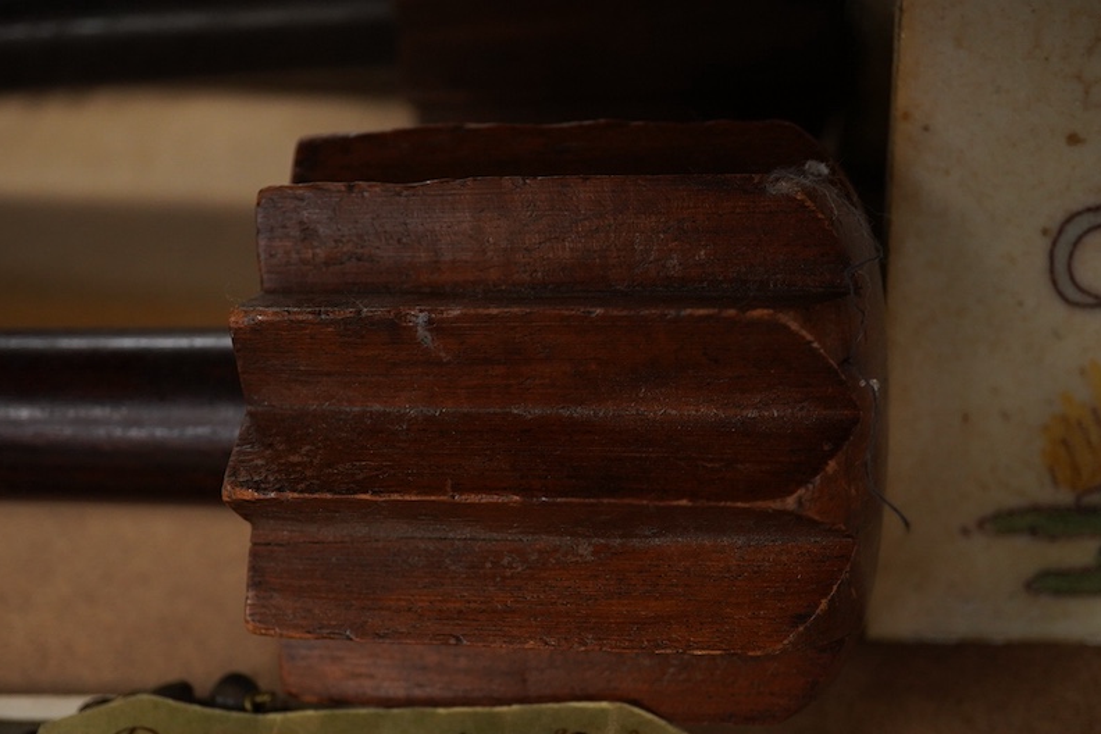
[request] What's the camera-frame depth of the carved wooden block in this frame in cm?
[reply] Approx. 17.1 centimeters
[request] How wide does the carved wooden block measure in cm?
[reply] Approx. 5.7 centimeters
